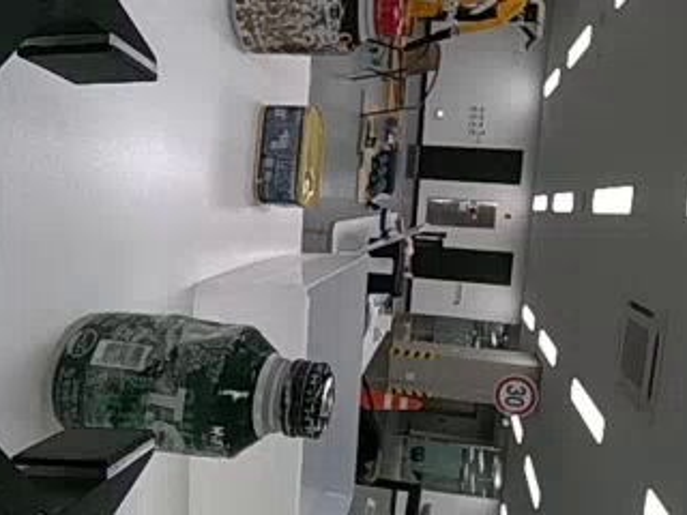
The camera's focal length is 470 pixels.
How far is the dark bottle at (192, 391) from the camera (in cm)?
22.6
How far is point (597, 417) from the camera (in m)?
5.075
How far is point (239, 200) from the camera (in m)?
0.434
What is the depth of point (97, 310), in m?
0.263
